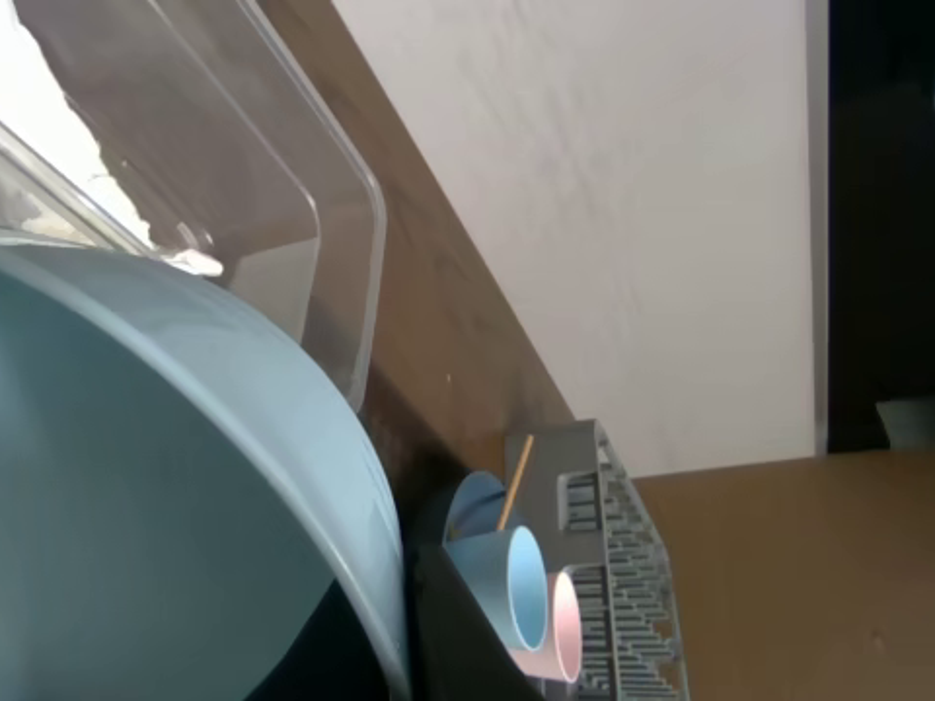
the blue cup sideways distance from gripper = 6 centimeters to the right.
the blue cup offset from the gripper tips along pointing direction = 23 centimeters.
